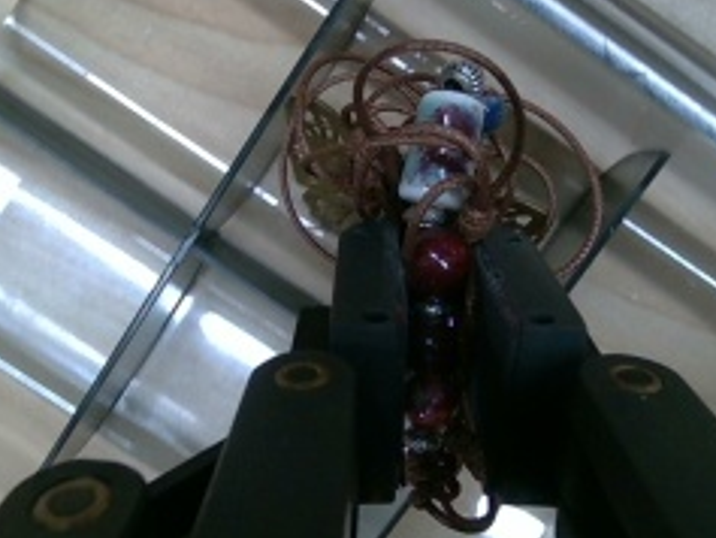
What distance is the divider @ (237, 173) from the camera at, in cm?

Approximately 13.5 centimeters.

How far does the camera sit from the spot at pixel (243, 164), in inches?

Approximately 5.3 inches.

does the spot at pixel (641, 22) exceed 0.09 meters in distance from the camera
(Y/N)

Y.

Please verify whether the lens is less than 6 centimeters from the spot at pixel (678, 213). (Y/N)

N.

